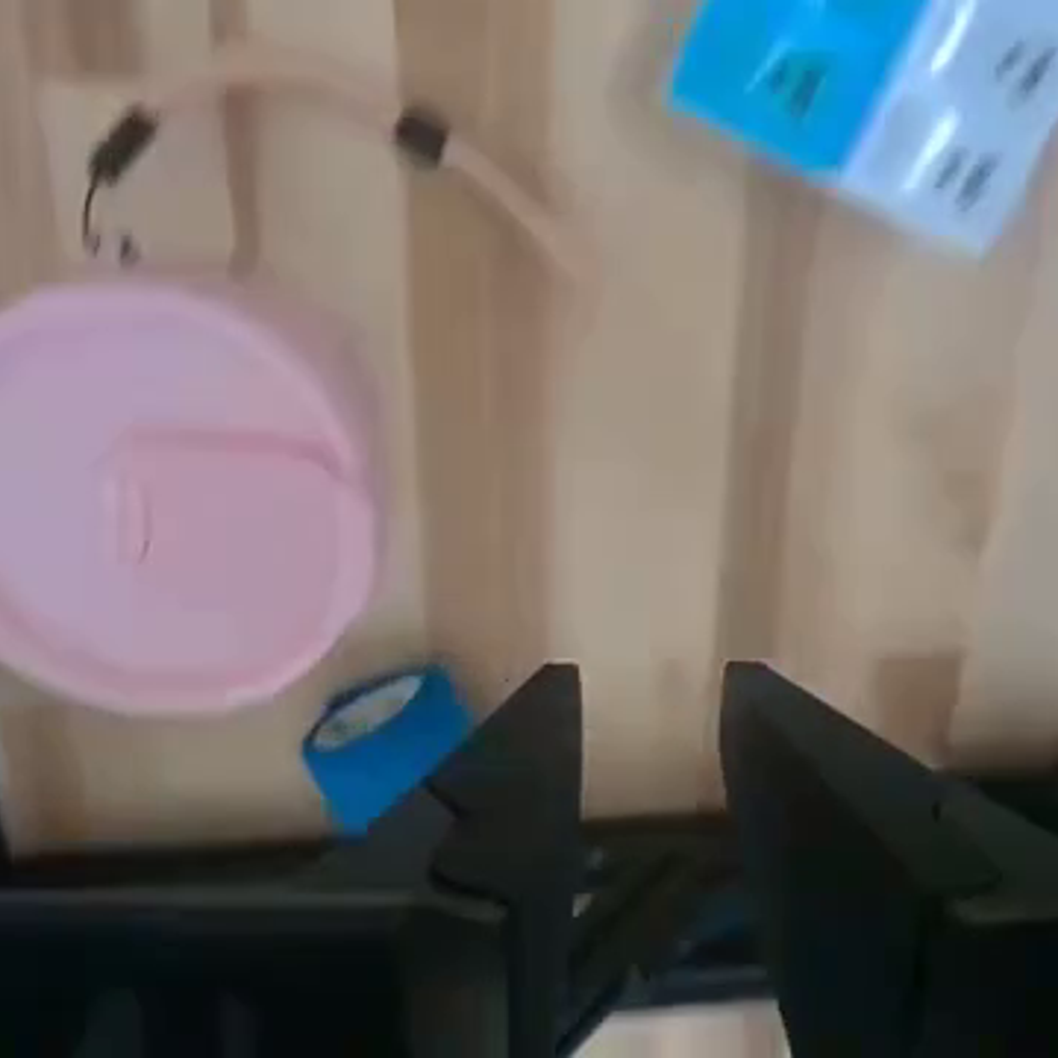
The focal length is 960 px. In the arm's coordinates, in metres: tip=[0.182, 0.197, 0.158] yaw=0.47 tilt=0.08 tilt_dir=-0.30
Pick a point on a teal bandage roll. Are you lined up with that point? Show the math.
Teal bandage roll: pixel (389, 733)
Spot straight below the gripper: (562, 348)
Gap right in the picture ≈ -0.053 m
Gap up in the picture ≈ -0.106 m
Picture right, in the arm's axes = (cos(yaw), sin(yaw)) = (cos(0.47), sin(0.47)) = (0.892, 0.453)
Picture up, in the arm's axes = (-sin(yaw), cos(yaw)) = (-0.453, 0.892)
Move = gap right × picture right + gap up × picture up = -0.053 × (0.892, 0.453) + (-0.106) × (-0.453, 0.892) = (0.001, -0.119) m
Goal = tip + move = (0.182, 0.197) + (0.001, -0.119) = (0.183, 0.078) m
Distance to move = √(0.001² + (-0.119)²) = 0.119 m
Lined up (within 0.02 m)? 0.119 ≥ 0.02, so no
